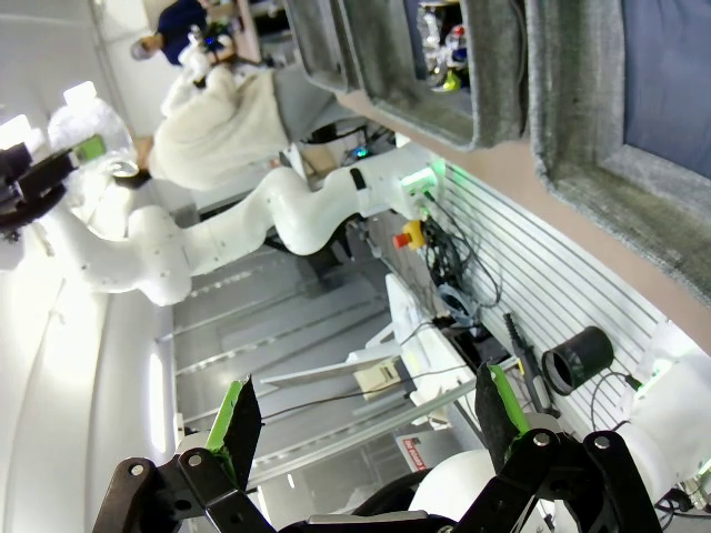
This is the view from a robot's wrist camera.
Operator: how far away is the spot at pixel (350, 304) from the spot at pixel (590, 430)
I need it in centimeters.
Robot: I'd say 344.1 cm.
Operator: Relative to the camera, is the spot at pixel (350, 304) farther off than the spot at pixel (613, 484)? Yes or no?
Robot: yes
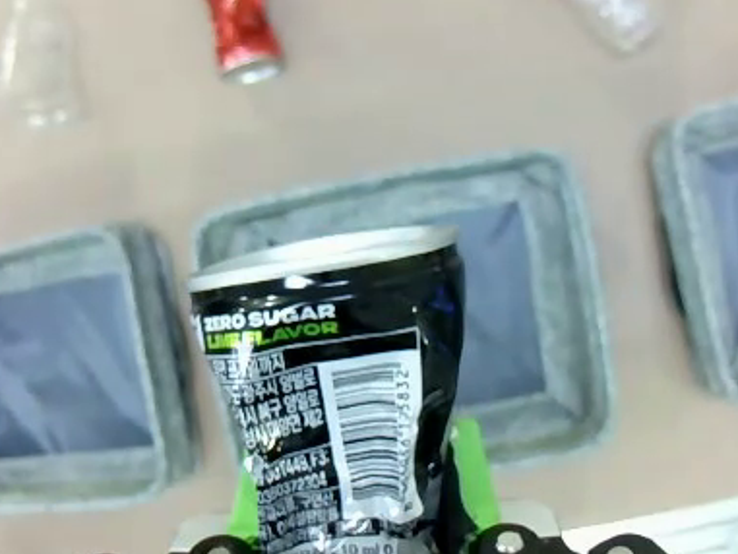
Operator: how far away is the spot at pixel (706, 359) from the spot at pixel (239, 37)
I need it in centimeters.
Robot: I'd say 43.8 cm.
